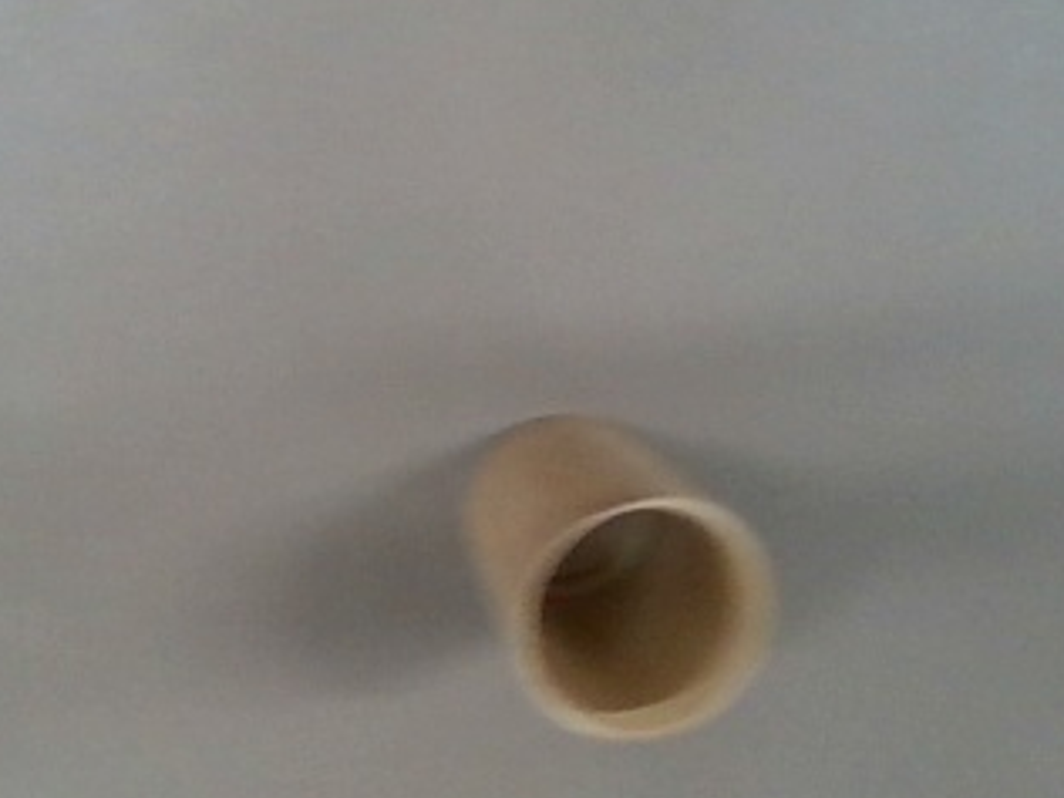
The brown cup: how wide, in inches? Answer: About 3.3 inches.
